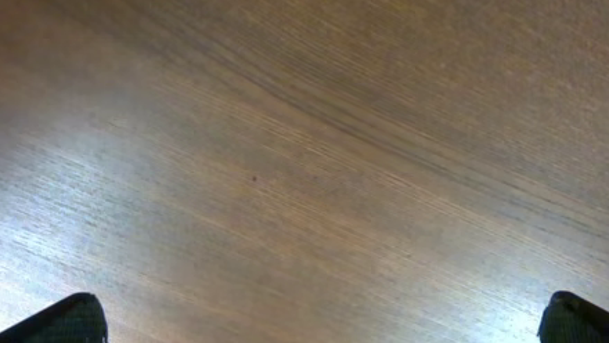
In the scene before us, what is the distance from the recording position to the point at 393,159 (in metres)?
0.304

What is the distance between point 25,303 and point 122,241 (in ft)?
0.383

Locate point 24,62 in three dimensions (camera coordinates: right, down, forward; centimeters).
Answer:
(-19.3, -7.5, 31.6)

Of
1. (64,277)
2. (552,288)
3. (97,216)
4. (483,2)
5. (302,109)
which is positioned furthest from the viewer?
(64,277)

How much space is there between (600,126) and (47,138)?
38.1 centimetres

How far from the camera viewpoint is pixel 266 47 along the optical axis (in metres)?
0.289

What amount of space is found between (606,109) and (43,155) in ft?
1.285

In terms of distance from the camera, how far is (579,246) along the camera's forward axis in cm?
30.9

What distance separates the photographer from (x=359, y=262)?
0.337 metres

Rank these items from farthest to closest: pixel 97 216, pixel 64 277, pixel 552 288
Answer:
pixel 64 277, pixel 97 216, pixel 552 288

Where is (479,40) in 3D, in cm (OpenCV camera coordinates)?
(10.8, -8.1, 26.9)

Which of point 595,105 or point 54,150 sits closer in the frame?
point 595,105

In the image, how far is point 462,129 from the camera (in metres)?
0.290

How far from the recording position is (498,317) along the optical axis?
338 millimetres

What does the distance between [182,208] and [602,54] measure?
0.301 metres

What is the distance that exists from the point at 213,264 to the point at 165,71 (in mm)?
150

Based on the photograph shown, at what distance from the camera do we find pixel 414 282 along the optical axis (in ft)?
1.106

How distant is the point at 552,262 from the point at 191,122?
0.276 meters

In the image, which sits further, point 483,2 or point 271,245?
point 271,245

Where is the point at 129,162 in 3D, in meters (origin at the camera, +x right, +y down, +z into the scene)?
(-0.127, -0.007, 0.333)

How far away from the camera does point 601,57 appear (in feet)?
0.861

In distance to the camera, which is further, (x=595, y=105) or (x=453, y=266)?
(x=453, y=266)

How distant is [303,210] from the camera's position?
328mm
